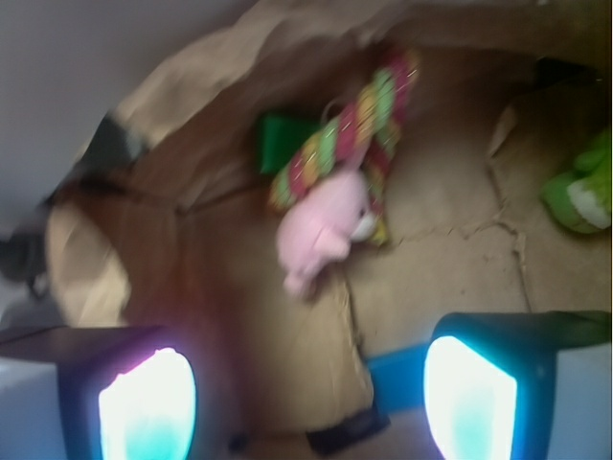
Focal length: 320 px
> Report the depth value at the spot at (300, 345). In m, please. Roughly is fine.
about 0.19 meters
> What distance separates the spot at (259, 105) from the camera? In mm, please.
about 163 millimeters
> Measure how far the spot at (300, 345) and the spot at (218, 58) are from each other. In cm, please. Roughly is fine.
about 16 centimeters
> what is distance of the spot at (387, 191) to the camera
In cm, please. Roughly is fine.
about 19 centimeters
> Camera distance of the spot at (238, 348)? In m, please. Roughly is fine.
about 0.20 meters
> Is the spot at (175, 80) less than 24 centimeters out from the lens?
yep
